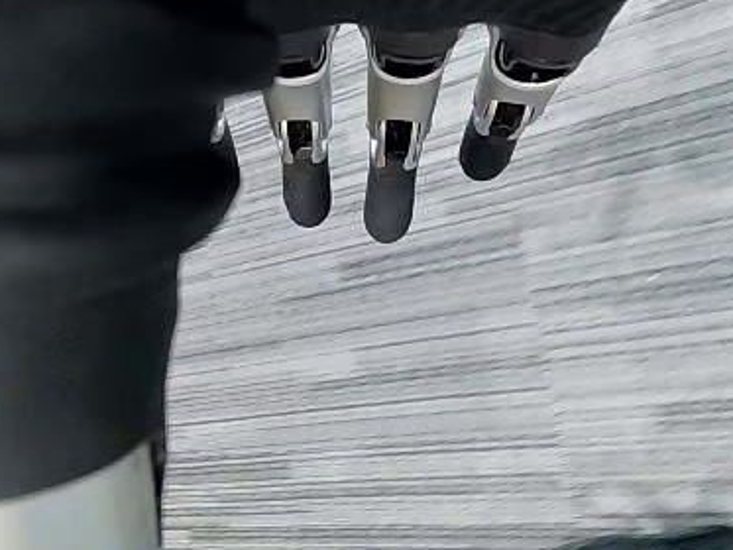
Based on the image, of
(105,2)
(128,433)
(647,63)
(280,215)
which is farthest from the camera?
(280,215)

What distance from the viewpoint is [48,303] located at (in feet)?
0.169

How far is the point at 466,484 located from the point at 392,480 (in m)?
0.082

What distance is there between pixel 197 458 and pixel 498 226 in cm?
47.7

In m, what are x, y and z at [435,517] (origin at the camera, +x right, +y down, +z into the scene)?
(0.069, 0.246, 0.610)

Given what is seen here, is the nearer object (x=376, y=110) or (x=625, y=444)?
(x=376, y=110)

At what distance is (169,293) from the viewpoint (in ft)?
0.217

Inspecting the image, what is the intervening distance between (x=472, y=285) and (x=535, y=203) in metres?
0.100

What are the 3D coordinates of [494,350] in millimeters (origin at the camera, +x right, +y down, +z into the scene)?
(124, 74, 581)

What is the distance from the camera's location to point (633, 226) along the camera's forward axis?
20.75 inches

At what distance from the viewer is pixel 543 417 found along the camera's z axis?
1.841 ft

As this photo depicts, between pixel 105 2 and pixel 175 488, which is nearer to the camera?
pixel 105 2

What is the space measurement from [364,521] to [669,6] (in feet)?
1.905

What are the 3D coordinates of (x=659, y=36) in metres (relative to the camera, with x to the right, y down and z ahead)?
(0.256, -0.209, 0.519)

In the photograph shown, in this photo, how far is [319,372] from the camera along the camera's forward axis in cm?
67.2

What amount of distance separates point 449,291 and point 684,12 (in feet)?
1.059

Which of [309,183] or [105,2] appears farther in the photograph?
[309,183]

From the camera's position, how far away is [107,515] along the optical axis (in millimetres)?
63

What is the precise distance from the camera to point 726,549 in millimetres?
481

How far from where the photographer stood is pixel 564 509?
55.4 centimetres

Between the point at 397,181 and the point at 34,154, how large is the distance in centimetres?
12.3

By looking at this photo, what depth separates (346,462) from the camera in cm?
65.7

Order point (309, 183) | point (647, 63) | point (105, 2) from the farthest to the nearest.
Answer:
point (647, 63) → point (309, 183) → point (105, 2)
